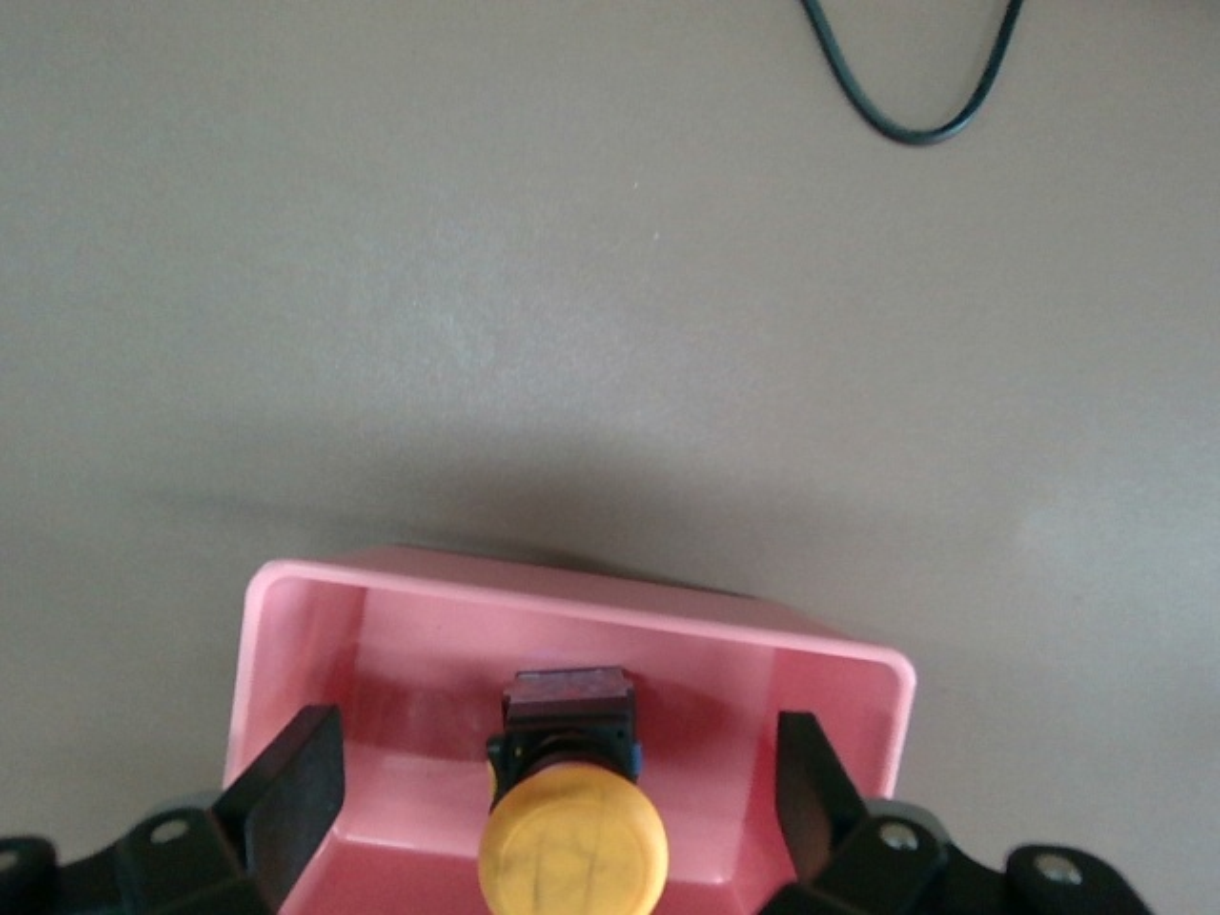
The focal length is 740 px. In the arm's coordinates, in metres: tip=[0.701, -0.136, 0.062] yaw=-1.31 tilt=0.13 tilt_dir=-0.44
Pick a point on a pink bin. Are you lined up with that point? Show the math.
Pink bin: pixel (405, 637)
Spot straight below the gripper: (561, 652)
Error right in the image ≈ -0.046 m
Error up in the image ≈ 0.006 m
Image right, in the arm's axes = (cos(yaw), sin(yaw)) = (cos(-1.31), sin(-1.31)) = (0.258, -0.966)
Image up, in the arm's axes = (-sin(yaw), cos(yaw)) = (0.966, 0.258)
Move = error right · image right + error up · image up = -0.046 · (0.258, -0.966) + 0.006 · (0.966, 0.258) = (-0.006, 0.046) m
New position = tip + move = (0.701, -0.136) + (-0.006, 0.046) = (0.695, -0.090) m
Length of the move = √((-0.006)² + 0.046²) = 0.046 m
Lined up (within 0.02 m)? 0.046 ≥ 0.02, so no
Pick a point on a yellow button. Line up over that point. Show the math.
Yellow button: pixel (574, 839)
Spot straight below the gripper: (561, 652)
Error right in the image ≈ 0.001 m
Error up in the image ≈ -0.016 m
Image right, in the arm's axes = (cos(yaw), sin(yaw)) = (cos(-1.31), sin(-1.31)) = (0.258, -0.966)
Image up, in the arm's axes = (-sin(yaw), cos(yaw)) = (0.966, 0.258)
Move = error right · image right + error up · image up = 0.001 · (0.258, -0.966) + (-0.016) · (0.966, 0.258) = (-0.015, -0.005) m
New position = tip + move = (0.701, -0.136) + (-0.015, -0.005) = (0.686, -0.141) m
Length of the move = √((-0.015)² + (-0.005)²) = 0.016 m
Lined up before moving (within 0.02 m)? 0.016 < 0.02, so yes
